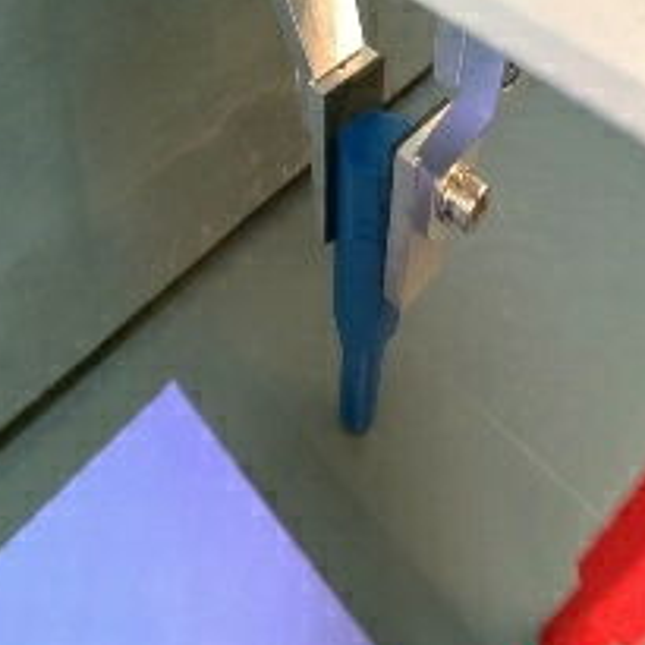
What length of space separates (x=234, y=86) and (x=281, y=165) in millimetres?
37

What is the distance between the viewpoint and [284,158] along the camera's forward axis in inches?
10.50

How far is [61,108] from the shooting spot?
21.6 cm

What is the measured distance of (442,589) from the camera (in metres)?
0.170

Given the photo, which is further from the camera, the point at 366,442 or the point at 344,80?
the point at 366,442

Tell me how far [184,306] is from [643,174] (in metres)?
0.254

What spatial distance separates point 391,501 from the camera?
0.613ft

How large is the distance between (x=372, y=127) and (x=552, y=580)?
0.132m

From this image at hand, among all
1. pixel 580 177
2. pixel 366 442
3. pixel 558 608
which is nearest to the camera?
pixel 558 608

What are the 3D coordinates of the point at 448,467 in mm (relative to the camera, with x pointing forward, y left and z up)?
(192, -50, -43)

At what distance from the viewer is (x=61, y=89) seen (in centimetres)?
21.6

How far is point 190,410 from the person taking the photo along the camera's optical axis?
0.148m

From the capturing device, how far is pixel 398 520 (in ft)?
0.602

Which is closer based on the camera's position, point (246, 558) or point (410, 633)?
point (246, 558)

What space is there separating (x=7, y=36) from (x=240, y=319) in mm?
128

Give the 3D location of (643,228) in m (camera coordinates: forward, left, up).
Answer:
(0.248, -0.167, 0.037)

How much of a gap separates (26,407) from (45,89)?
0.330 ft

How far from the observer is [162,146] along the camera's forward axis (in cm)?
23.6

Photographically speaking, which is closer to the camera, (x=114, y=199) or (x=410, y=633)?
(x=410, y=633)

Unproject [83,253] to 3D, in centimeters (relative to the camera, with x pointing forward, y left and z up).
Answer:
(22.0, 10.4, 2.3)

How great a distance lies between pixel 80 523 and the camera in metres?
0.133

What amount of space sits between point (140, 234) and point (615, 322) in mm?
221

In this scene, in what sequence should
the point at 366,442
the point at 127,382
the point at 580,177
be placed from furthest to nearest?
the point at 580,177 > the point at 127,382 > the point at 366,442
